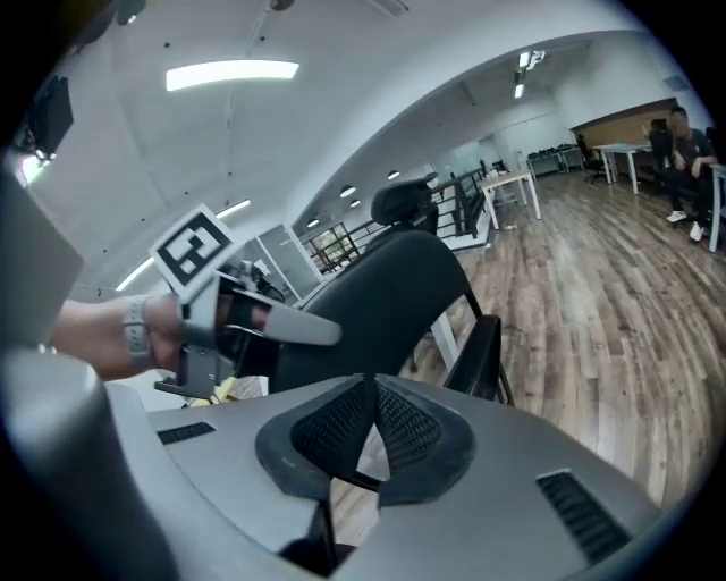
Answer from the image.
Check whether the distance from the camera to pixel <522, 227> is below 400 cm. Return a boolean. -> true
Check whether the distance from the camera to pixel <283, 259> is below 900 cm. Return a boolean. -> true
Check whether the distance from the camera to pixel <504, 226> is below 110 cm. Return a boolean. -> false
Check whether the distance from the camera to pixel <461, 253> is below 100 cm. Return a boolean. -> false
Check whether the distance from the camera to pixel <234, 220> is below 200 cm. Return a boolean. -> false
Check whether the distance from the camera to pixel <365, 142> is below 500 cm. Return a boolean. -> true
